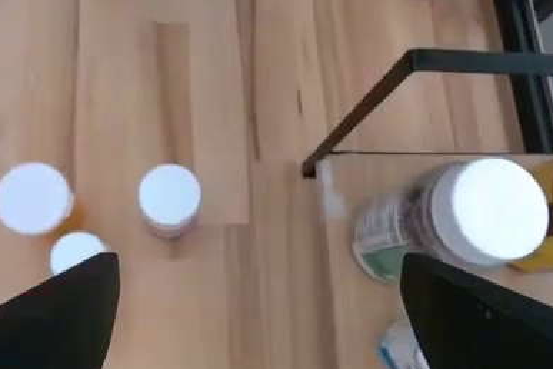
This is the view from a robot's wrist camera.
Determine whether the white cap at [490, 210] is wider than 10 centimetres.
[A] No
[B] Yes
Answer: A
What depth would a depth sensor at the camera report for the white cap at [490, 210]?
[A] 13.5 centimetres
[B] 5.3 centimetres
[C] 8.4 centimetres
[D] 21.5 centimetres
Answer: D
